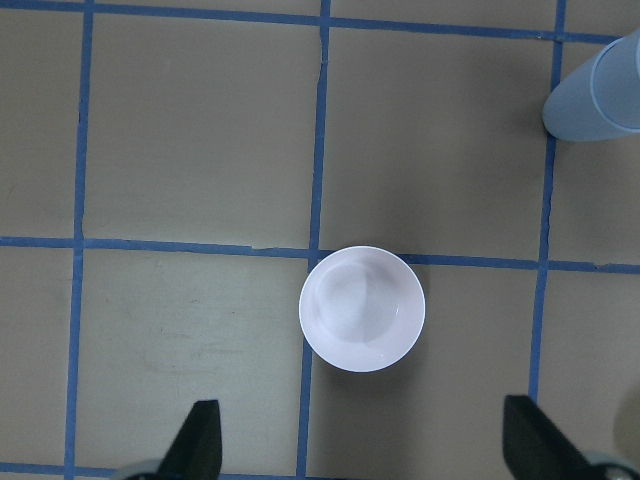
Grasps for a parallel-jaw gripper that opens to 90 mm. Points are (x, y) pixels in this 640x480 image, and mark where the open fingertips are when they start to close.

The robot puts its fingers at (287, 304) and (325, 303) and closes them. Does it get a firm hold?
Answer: Yes

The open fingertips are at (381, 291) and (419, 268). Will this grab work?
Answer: Yes

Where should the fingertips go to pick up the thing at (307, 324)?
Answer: [[382, 317], [431, 323]]

